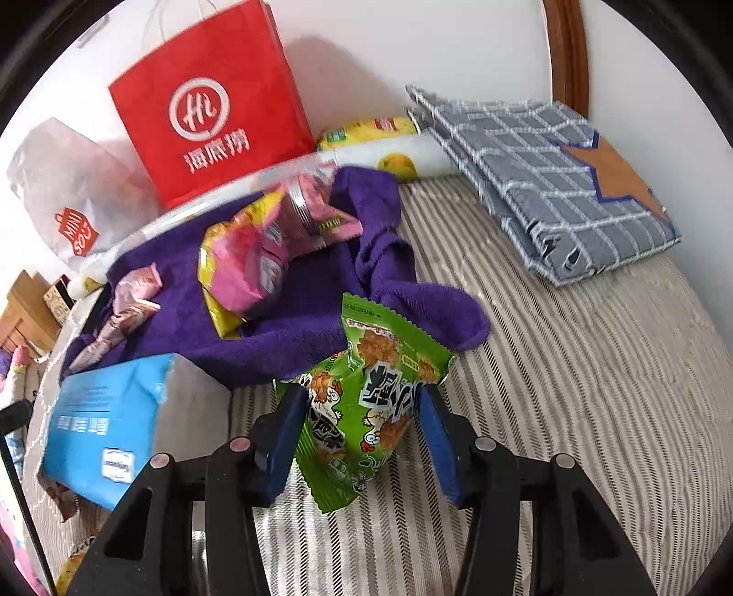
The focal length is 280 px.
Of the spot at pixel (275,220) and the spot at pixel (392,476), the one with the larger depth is the spot at pixel (275,220).
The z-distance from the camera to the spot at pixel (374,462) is 10.7cm.
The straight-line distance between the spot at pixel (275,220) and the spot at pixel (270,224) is 0.7cm.
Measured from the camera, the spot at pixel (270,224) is 16.6cm away.
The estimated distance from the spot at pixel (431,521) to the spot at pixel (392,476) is 3.0cm.
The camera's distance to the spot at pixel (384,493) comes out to 11.3cm.
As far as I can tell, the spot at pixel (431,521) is 10.0cm from the camera.
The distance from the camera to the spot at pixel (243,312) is 15.7cm.
